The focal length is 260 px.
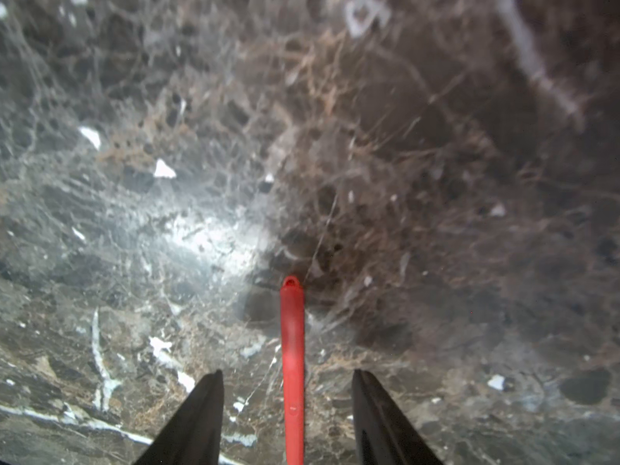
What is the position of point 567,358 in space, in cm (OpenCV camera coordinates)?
(9.3, 4.3, 10.4)

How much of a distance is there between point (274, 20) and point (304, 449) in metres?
0.172

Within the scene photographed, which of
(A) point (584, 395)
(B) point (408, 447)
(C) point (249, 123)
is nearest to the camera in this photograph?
(B) point (408, 447)

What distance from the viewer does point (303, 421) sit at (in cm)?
12.6

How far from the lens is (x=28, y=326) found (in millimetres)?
123

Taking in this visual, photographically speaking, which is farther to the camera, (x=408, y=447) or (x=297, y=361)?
(x=297, y=361)

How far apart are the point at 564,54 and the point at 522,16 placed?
0.56 inches

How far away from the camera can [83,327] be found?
119 millimetres

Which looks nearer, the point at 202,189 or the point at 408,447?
the point at 408,447

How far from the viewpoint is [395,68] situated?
0.077 metres

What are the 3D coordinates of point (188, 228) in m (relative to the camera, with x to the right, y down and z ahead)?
(-0.047, -0.001, 0.097)

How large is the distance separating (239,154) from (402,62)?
5.4 centimetres

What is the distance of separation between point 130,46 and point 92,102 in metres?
0.024

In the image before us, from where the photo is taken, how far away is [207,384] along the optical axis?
3.20 inches

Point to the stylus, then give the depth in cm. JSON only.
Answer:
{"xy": [293, 362], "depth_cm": 11.1}

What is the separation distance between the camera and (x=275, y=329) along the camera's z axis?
0.362 ft

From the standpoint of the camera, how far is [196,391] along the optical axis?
8.0cm

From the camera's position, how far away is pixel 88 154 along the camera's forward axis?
0.295ft
